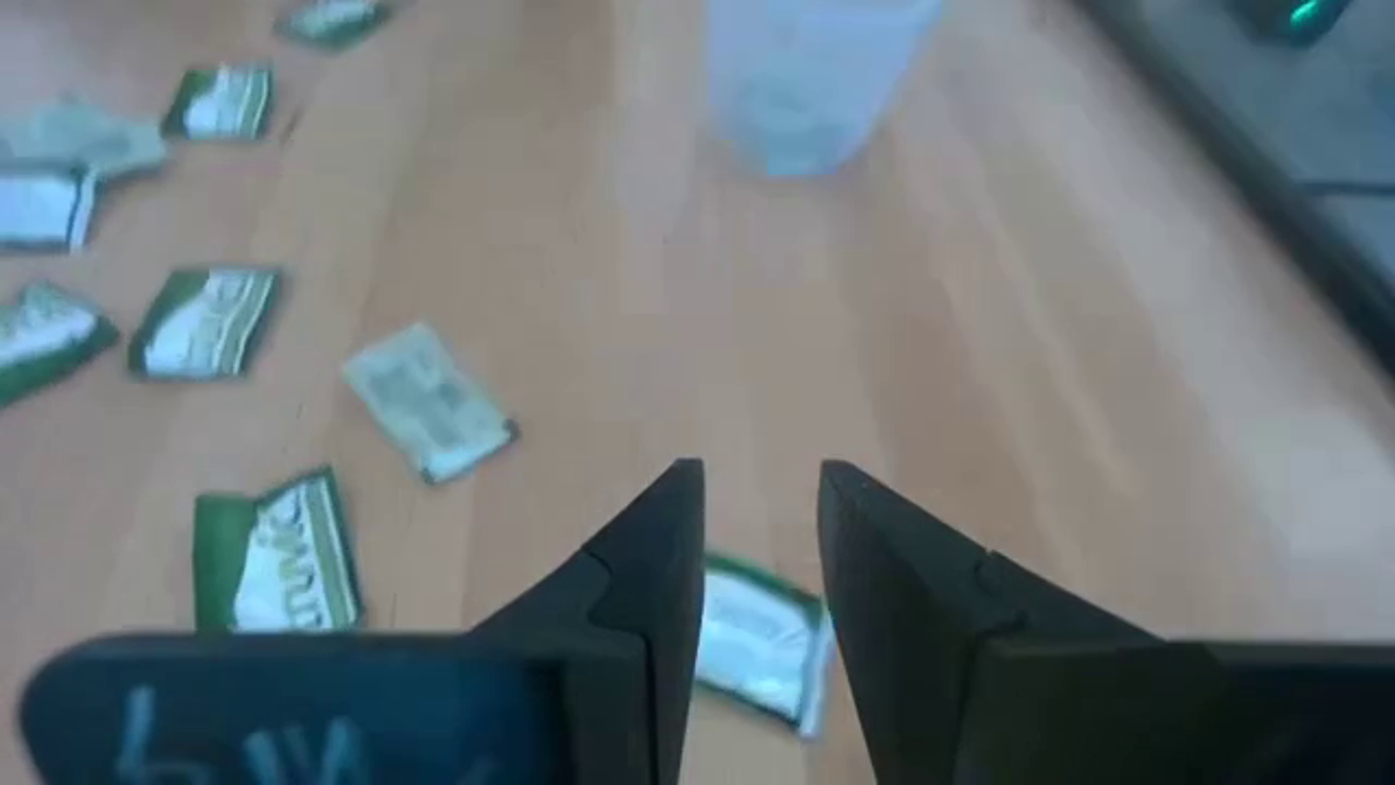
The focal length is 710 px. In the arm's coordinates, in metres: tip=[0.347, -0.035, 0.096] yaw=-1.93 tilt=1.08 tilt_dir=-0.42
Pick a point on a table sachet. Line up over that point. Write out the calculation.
Table sachet: pixel (753, 635)
Going straight down, the gripper lands at: (684, 719)
Offset right in the image ≈ 0.018 m
Offset up in the image ≈ 0.023 m
Image right, in the arm's axes = (cos(yaw), sin(yaw)) = (cos(-1.93), sin(-1.93)) = (-0.352, -0.936)
Image up, in the arm's axes = (-sin(yaw), cos(yaw)) = (0.936, -0.352)
Move = offset right · image right + offset up · image up = 0.018 · (-0.352, -0.936) + 0.023 · (0.936, -0.352) = (0.015, -0.025) m
Goal = tip + move = (0.347, -0.035) + (0.015, -0.025) = (0.362, -0.060) m
Length of the move = √(0.015² + (-0.025)²) = 0.029 m
Lined up to begin with (within 0.02 m)? 0.029 ≥ 0.02, so no
